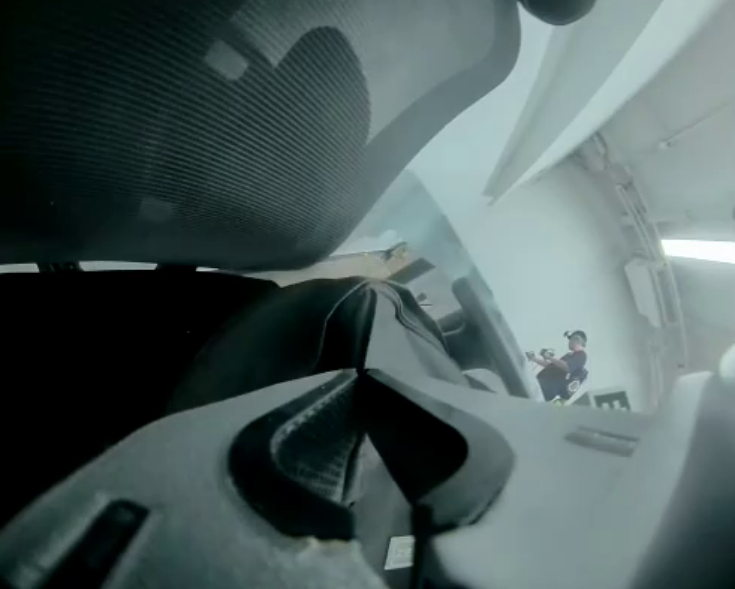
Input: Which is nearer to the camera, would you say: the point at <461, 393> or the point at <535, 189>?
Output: The point at <461, 393> is closer.
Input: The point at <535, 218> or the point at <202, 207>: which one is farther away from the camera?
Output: The point at <535, 218>, it's more distant.
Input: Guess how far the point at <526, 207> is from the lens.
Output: 289cm.
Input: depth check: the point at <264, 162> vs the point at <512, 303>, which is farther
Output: The point at <512, 303>, by depth.
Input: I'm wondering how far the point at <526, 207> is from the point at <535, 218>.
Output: About 21cm, straight-line.
